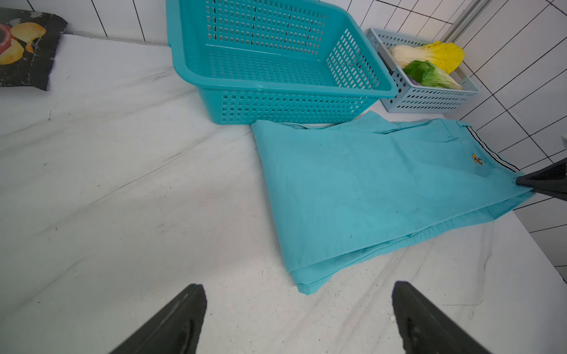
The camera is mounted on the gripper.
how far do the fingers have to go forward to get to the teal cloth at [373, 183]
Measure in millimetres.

230 mm

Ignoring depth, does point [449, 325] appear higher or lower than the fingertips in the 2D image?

Lower

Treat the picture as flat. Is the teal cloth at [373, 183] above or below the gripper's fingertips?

Above

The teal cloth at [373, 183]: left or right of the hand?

Right

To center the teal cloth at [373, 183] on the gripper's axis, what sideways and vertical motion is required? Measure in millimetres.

Right by 140 mm, then down by 73 mm

